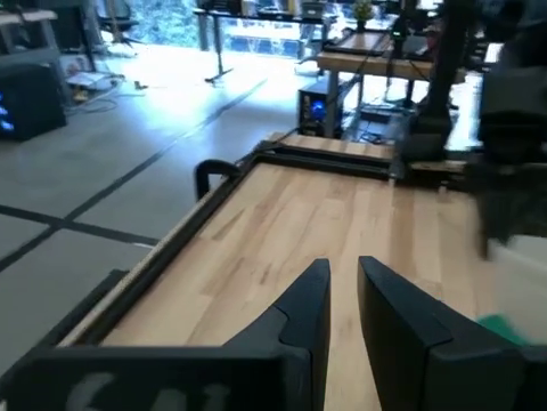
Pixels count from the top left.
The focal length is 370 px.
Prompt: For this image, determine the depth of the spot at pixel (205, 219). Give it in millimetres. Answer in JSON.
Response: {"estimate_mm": 675}

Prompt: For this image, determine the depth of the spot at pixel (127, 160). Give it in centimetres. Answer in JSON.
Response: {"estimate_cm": 288.7}

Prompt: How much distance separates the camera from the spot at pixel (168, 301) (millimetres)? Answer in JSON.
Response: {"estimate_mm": 516}

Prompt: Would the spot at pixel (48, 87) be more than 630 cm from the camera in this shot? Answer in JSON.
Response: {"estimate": false}

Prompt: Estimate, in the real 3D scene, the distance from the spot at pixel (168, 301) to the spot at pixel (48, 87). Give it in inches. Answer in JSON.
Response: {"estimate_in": 134.2}

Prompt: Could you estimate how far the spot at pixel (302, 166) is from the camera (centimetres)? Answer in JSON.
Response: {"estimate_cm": 85.2}

